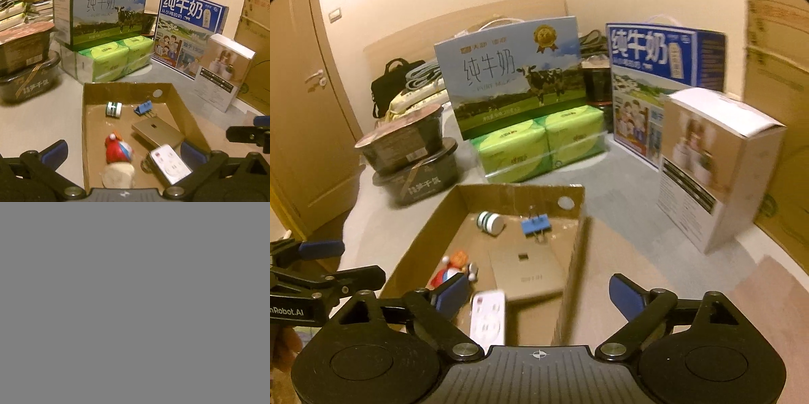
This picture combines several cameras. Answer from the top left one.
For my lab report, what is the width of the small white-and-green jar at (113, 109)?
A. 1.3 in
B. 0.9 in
A

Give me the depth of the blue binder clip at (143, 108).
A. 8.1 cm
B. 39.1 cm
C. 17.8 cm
B

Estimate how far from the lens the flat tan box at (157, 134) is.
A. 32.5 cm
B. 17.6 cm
A

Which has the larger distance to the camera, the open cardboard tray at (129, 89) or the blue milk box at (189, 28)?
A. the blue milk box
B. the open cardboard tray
A

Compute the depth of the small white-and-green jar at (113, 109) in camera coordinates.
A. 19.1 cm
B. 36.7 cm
B

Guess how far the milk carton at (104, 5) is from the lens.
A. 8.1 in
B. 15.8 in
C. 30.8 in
B

